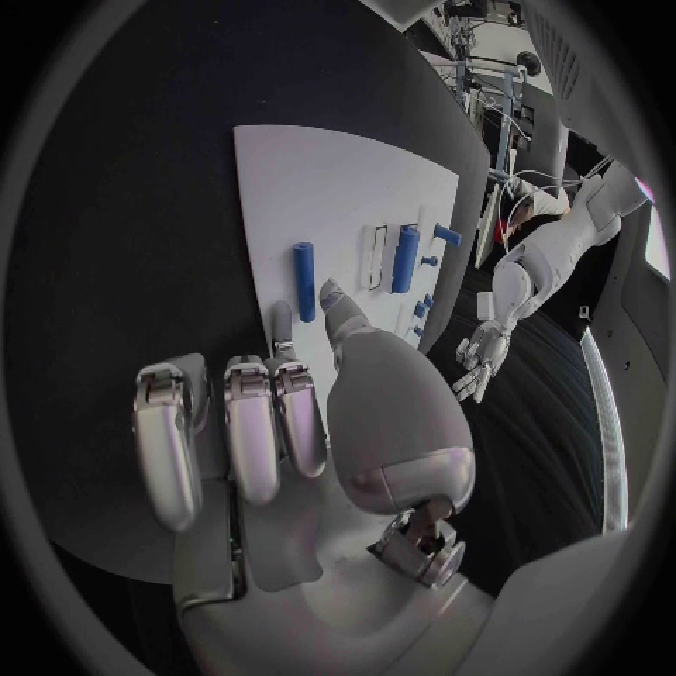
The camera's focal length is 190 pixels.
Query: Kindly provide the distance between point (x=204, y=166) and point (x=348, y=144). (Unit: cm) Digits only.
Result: 10.6
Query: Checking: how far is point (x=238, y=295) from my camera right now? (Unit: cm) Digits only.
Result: 11.9
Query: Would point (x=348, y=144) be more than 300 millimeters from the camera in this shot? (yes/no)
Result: No
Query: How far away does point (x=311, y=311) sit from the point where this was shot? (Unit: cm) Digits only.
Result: 15.1
